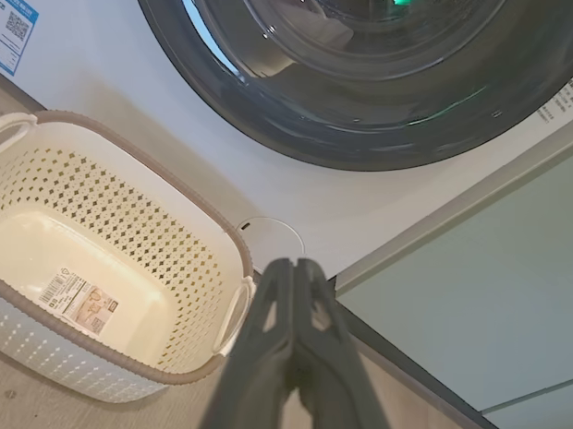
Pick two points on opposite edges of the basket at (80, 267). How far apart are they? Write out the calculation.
True span ≈ 25.4 cm
Endpoints: (16, 360), (154, 164)
Apparent span = sqrt((154 - 16)^2 + (360 - 164)^2) = 240 px
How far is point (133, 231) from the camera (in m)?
0.598
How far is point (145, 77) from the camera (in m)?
0.577
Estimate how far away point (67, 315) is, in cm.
52.7
